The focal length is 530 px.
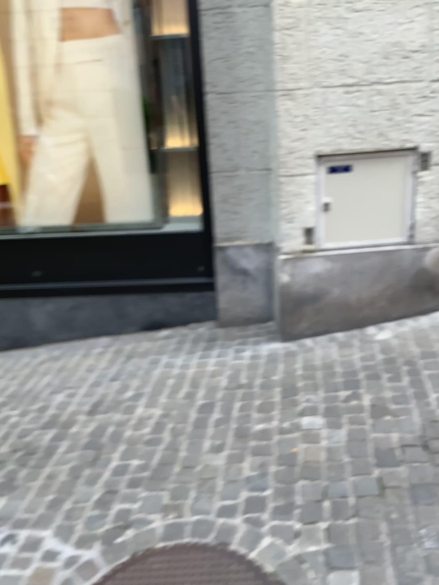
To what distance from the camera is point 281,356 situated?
9.89ft

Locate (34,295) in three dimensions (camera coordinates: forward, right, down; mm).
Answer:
(3685, -1291, 20)

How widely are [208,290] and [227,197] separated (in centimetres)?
68

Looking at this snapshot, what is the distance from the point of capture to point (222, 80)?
296 centimetres

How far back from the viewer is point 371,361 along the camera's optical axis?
2.77 m

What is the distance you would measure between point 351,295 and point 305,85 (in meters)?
1.21

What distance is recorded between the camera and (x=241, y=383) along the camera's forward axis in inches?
111

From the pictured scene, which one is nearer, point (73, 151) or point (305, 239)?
point (305, 239)

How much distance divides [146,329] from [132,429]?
1.17 metres

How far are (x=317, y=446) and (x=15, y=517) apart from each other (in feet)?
4.15

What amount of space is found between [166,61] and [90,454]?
8.13 ft

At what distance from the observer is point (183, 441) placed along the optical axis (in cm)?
243

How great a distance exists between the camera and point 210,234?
3.42 metres

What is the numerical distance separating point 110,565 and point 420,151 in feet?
8.14

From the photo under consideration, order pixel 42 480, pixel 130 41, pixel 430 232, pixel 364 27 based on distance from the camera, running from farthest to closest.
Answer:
pixel 130 41 > pixel 430 232 > pixel 364 27 > pixel 42 480

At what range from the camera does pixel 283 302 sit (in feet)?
10.2

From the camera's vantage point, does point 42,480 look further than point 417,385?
No

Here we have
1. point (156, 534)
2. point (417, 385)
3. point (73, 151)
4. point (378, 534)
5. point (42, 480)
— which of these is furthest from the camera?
point (73, 151)

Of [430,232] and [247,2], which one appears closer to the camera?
[247,2]

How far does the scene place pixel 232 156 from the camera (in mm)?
3124

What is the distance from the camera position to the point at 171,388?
9.51ft

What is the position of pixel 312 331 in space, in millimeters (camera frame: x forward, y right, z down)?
(3196, 568, 240)

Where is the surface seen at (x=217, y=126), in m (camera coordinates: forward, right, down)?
(3.05, -0.01, -0.97)
